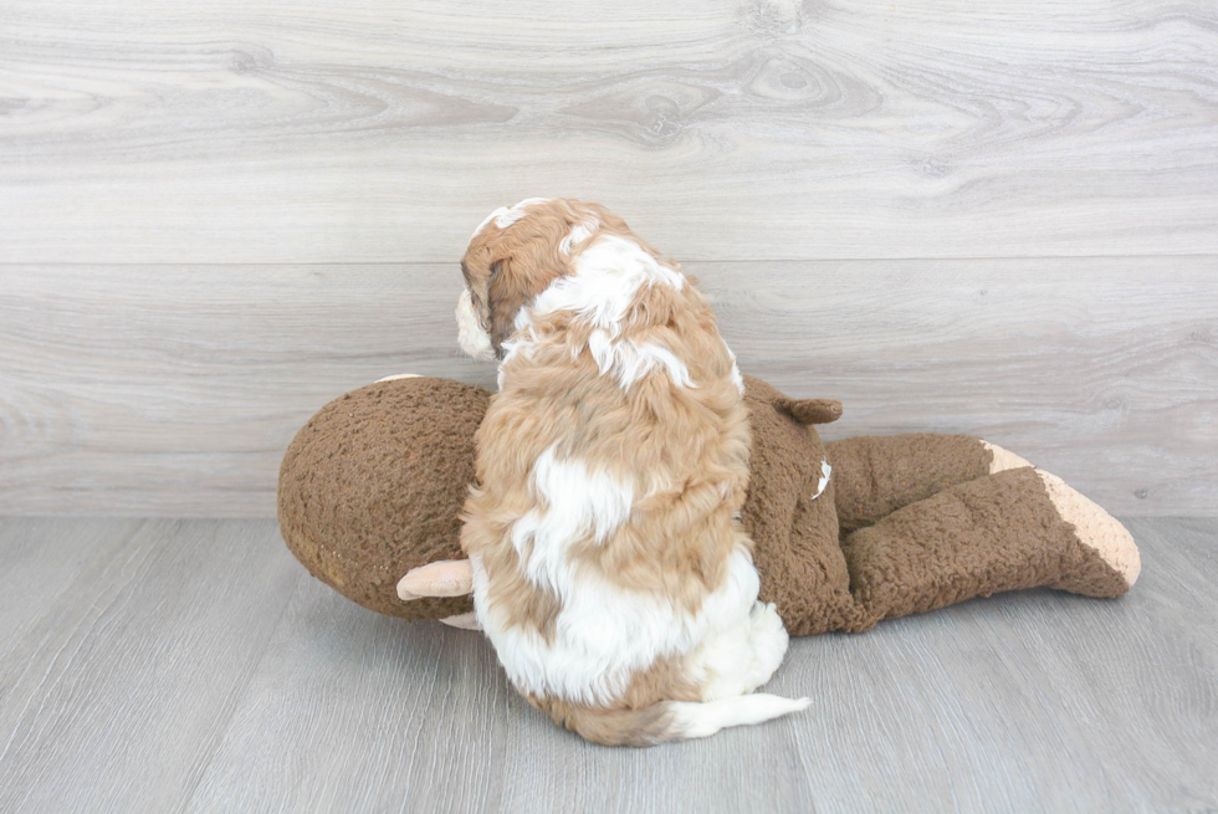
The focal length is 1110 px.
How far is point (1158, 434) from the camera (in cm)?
79.1
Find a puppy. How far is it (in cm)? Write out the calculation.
Location: (610, 486)
Edge pixels: (551, 203), (666, 740)
Size in pixels = √((666 − 551)² + (740 − 203)²) = 549 px
Real size ≈ 27.9 cm
Distance from the camera = focal length × real size ÷ size in pixels = 1110 × 27.9 ÷ 549 = 56.4 cm
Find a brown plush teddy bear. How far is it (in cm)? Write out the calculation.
Location: (794, 513)
Edge pixels: (285, 489), (1130, 538)
Size in pixels = √((1130 − 285)² + (538 − 489)²) = 846 px
Real size ≈ 50.7 cm
Distance from the camera = focal length × real size ÷ size in pixels = 1110 × 50.7 ÷ 846 = 66.5 cm
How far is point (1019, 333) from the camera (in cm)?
76.4
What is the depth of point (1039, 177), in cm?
72.9
